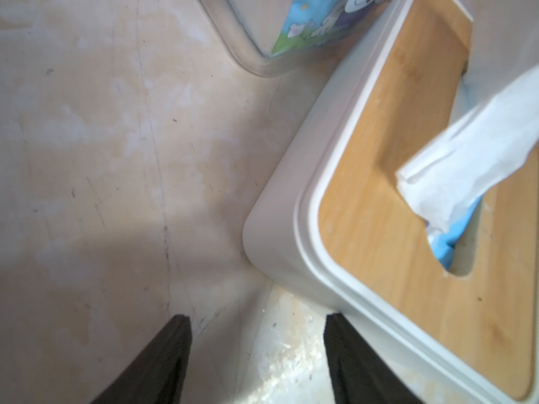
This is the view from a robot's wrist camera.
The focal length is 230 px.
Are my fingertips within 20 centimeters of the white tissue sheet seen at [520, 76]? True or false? True.
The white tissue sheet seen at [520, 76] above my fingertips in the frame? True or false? True.
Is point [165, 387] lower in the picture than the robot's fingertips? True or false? True.
